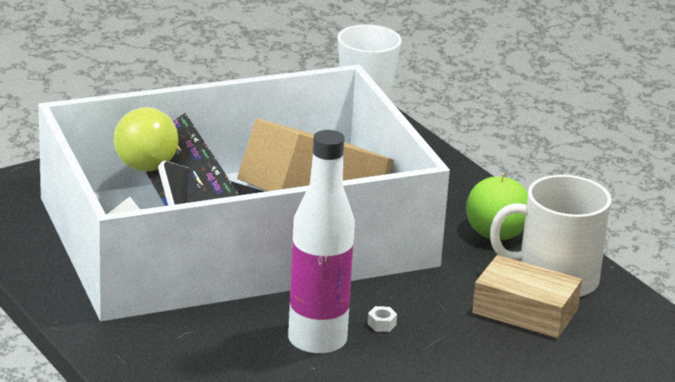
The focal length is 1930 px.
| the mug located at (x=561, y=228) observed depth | 2.02m |
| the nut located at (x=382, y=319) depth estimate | 1.98m |
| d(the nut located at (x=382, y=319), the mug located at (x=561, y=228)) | 0.21m |
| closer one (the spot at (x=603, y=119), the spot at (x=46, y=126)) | The spot at (x=46, y=126) |
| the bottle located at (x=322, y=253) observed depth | 1.89m |
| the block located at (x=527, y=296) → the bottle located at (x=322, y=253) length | 0.24m |
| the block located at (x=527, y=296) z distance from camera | 1.99m |
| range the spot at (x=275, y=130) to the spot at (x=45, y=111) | 0.26m |
